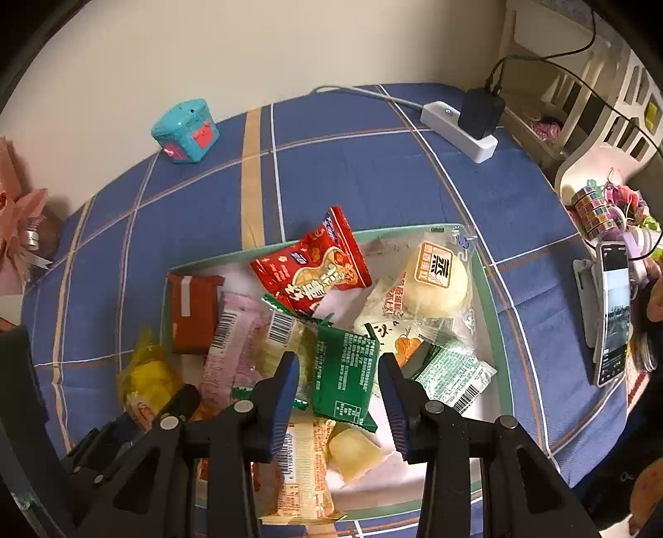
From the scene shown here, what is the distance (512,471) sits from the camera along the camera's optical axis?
0.140 feet

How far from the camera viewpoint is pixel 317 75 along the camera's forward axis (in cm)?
32.3

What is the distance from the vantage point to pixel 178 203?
28.3cm

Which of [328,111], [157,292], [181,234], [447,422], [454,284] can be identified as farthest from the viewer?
[328,111]

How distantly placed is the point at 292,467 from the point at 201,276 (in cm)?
19.0

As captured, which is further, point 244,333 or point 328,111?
point 328,111

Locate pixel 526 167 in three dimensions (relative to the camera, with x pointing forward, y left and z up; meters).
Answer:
(0.269, -0.285, 0.186)

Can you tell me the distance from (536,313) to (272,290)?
0.253 metres

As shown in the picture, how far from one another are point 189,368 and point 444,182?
33.9cm

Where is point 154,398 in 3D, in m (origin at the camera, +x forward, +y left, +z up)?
(0.128, 0.122, -0.072)

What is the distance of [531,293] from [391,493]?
0.235 m

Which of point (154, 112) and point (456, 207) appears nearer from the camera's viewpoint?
point (456, 207)

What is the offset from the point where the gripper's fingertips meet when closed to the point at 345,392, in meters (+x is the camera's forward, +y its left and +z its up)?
(0.032, -0.005, -0.031)

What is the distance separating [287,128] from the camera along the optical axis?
1.030 ft

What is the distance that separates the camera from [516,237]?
231mm

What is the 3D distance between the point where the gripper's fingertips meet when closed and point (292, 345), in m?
0.057

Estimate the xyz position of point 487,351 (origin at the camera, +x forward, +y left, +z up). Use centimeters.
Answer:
(18.5, -12.9, -5.1)

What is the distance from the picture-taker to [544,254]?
0.726 ft

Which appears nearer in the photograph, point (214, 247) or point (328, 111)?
point (214, 247)

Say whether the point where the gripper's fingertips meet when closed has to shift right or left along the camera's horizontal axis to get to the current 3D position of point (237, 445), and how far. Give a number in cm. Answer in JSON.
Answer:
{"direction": "left", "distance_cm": 2.9}

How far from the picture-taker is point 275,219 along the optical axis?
10.12 inches

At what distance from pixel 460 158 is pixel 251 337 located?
32.4 cm

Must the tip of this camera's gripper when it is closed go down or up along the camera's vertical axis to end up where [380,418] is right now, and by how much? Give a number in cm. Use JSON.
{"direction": "down", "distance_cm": 6.5}

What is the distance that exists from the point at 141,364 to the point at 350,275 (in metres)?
0.177

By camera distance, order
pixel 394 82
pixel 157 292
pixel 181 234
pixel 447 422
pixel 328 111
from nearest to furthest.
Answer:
pixel 447 422
pixel 157 292
pixel 181 234
pixel 328 111
pixel 394 82

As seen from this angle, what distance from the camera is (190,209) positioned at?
276 mm

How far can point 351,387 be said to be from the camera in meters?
0.159
